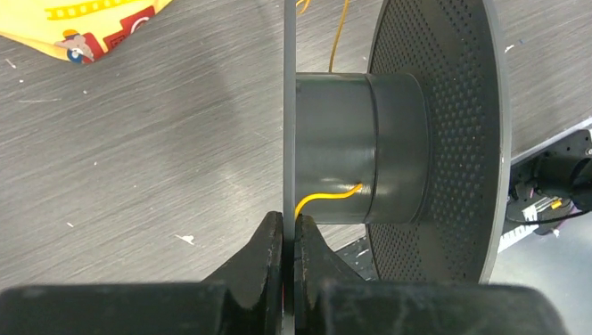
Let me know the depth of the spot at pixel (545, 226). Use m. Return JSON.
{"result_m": 0.608}
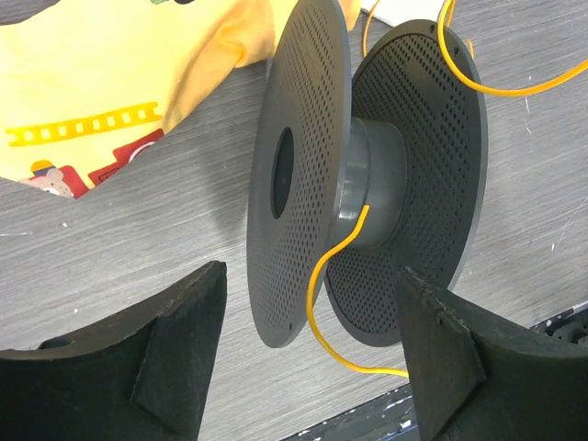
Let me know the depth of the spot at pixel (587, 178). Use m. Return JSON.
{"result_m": 0.425}
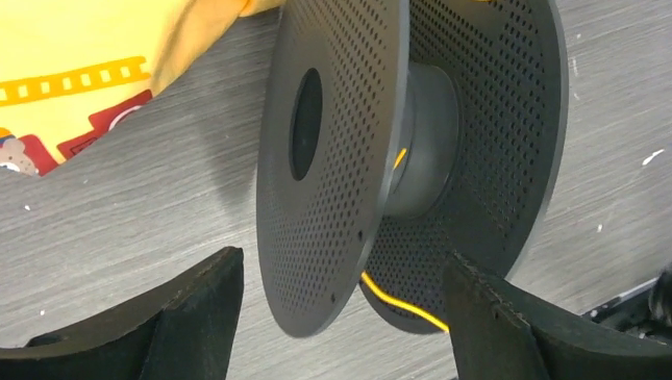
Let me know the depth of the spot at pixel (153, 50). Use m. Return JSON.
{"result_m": 0.249}
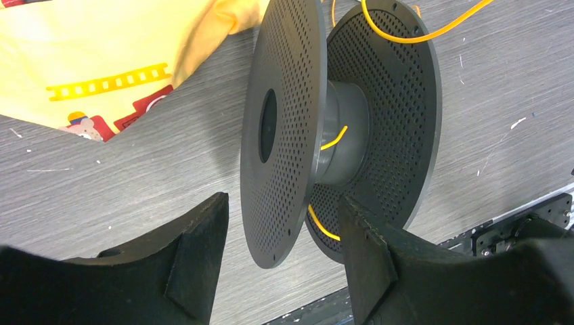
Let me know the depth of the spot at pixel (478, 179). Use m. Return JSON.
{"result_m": 0.436}
